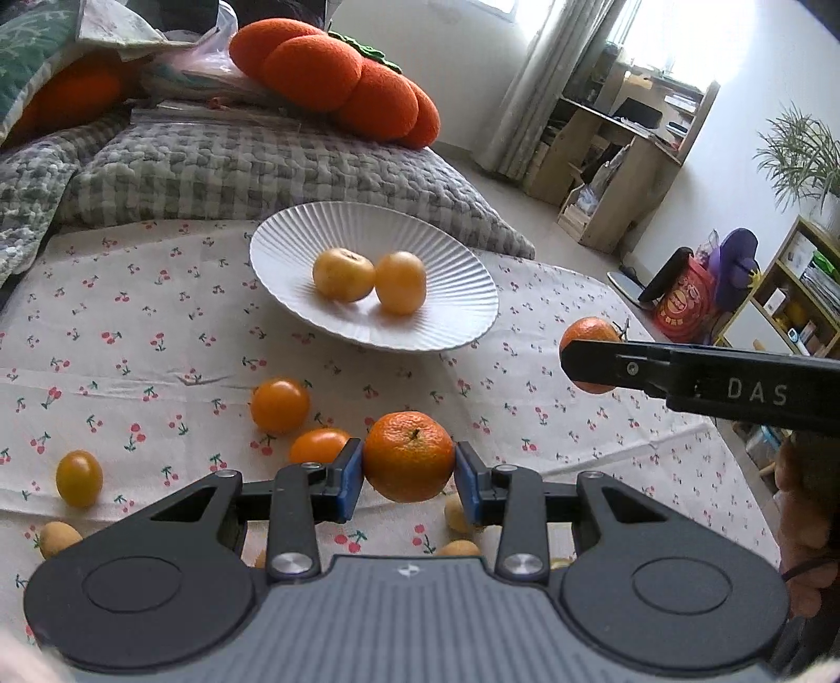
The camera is 207 mm above the table.
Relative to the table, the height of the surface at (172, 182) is 44 mm.
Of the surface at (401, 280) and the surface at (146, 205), the surface at (401, 280) is higher.
